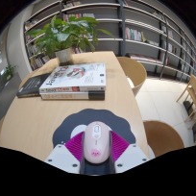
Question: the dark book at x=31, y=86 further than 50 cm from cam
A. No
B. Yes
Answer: A

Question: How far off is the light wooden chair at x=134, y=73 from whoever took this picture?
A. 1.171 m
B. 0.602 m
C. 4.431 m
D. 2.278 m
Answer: B

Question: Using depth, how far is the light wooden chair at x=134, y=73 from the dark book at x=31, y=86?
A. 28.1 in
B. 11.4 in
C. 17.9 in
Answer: A

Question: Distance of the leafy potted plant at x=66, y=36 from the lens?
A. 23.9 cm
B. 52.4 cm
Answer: A

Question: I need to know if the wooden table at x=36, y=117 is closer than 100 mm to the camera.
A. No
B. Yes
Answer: A

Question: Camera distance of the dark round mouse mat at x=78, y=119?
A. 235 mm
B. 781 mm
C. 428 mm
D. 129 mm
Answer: A

